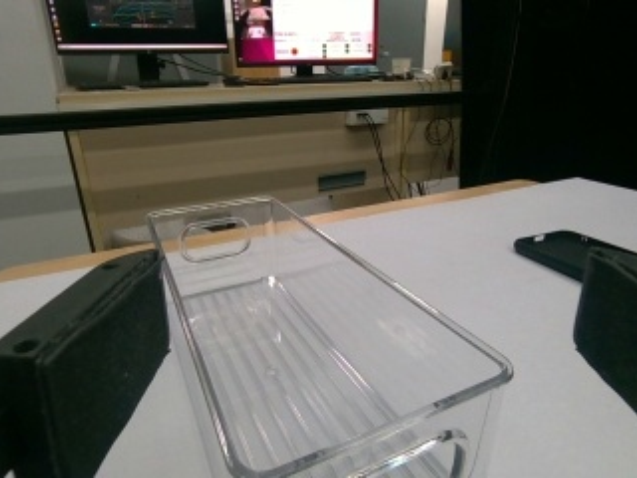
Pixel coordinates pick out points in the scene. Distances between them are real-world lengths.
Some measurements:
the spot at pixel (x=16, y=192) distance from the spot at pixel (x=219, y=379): 1.26 meters
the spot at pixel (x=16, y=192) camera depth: 1.22 meters
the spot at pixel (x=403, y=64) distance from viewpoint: 1.99 meters
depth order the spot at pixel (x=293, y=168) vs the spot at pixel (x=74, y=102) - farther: the spot at pixel (x=293, y=168)
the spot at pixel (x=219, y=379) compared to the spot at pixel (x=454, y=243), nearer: the spot at pixel (x=219, y=379)
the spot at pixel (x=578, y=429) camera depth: 0.21 meters
